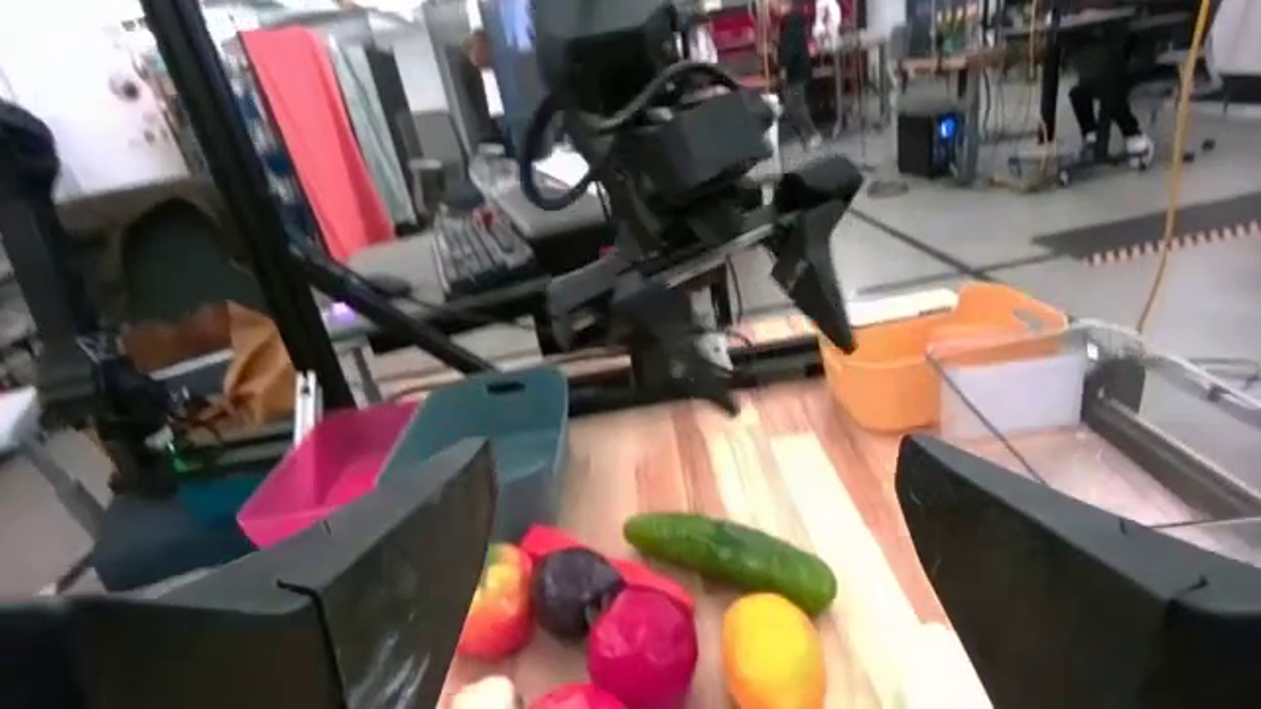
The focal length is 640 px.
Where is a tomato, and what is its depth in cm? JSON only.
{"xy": [497, 621], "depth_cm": 41.1}
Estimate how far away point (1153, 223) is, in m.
3.328
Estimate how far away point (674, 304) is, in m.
0.323
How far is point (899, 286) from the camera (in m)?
3.097
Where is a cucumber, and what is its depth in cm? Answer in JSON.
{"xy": [716, 548], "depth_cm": 45.1}
